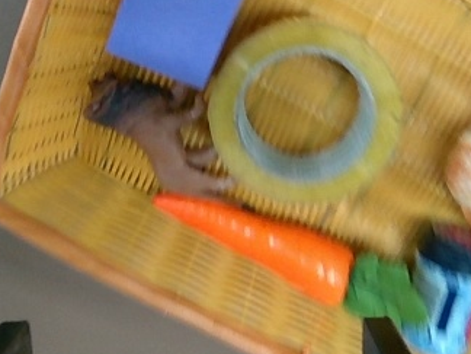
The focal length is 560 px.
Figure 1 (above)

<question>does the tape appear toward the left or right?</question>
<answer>right</answer>
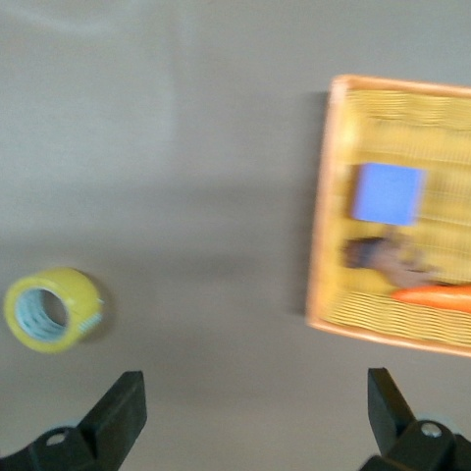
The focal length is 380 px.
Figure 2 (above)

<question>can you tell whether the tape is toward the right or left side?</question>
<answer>left</answer>
